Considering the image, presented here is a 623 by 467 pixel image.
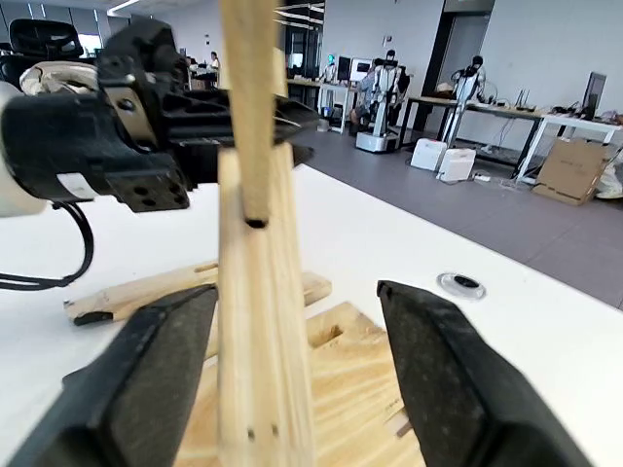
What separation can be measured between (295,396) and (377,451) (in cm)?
11.8

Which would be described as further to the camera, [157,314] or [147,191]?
[147,191]

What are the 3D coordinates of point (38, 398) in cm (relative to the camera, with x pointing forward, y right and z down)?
(20.8, -19.4, 10.3)

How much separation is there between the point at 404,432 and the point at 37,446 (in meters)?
0.202

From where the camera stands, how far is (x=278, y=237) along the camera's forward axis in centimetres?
12.9

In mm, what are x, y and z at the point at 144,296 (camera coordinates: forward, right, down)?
(277, -154, 39)

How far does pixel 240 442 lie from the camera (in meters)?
0.094

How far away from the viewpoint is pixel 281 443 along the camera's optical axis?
3.73 inches

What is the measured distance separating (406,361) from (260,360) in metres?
0.053

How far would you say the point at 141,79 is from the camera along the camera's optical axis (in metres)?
0.127

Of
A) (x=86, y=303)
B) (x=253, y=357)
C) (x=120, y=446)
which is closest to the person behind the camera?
(x=120, y=446)

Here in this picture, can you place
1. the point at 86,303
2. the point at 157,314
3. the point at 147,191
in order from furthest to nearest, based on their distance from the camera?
the point at 86,303, the point at 147,191, the point at 157,314

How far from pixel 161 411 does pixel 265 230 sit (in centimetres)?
8.0

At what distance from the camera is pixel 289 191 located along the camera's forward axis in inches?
5.48

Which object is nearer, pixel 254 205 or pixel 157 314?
pixel 157 314

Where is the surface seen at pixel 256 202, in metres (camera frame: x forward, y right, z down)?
(0.116, -0.021, -0.020)

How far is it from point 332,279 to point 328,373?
0.415 feet

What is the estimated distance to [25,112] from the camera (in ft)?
0.464

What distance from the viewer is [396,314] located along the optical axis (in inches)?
3.46

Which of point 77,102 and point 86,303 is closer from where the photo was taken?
point 77,102

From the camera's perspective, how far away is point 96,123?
0.470 feet

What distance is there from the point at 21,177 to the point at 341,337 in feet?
0.778

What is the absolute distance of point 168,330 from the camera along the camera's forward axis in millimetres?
69
